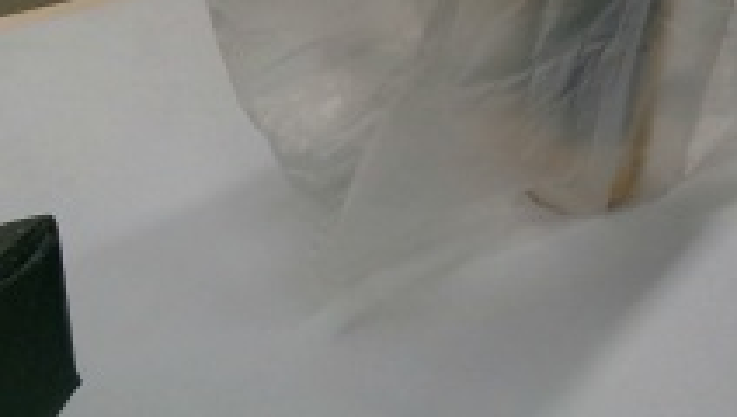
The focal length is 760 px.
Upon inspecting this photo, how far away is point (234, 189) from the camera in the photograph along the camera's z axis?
0.30 metres

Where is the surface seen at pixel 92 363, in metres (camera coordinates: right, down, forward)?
(-0.083, 0.047, 0.225)

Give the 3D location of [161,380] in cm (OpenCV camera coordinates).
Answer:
(-6.1, 5.0, 21.9)

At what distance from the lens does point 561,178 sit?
0.871ft

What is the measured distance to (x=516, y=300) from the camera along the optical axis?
0.25 m

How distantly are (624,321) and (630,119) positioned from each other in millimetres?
71

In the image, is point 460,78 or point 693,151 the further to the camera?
point 693,151

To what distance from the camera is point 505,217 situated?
0.949 feet

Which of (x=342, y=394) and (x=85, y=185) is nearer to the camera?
(x=342, y=394)

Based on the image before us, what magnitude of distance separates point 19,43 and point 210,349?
278 mm

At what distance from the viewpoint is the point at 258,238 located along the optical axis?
10.91 inches

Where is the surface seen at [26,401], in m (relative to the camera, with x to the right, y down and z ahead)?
(-0.037, 0.021, 0.081)

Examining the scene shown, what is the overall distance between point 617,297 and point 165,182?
0.18 m

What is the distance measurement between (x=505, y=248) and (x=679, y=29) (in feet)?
0.31

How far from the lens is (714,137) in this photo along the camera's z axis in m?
0.30

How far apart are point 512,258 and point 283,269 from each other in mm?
81

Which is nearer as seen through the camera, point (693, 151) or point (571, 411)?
point (571, 411)

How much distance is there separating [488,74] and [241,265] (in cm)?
10.8

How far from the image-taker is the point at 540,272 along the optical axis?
26.4cm

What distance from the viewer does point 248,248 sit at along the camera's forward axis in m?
0.27

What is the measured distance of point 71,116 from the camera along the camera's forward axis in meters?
0.35
